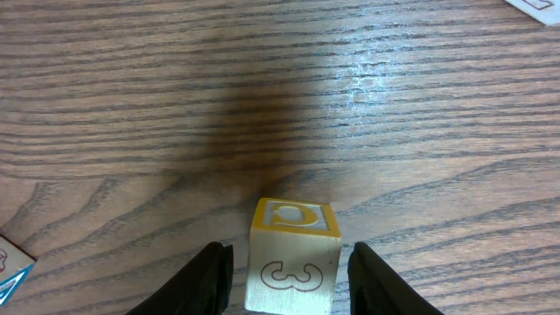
Looking down the gripper's axis, the fingertips are behind the pale cube at (294, 221) by 0.7 cm.
Measured left/right from the fingertips, the pale cube at (294, 221) sits 0.5 cm to the right.
Measured in the wrist cam image, the pale cube at (294, 221)'s vertical distance from the end effector's aim line is 1.0 cm up.
